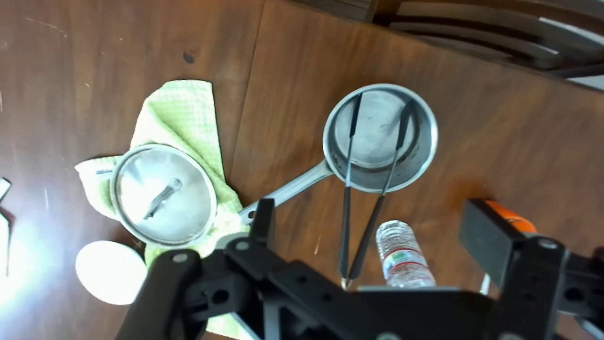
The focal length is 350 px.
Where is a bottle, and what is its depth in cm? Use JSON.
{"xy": [407, 274], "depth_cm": 45.5}
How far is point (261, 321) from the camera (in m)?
0.10
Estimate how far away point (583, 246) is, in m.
0.59
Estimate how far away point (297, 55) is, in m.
0.52
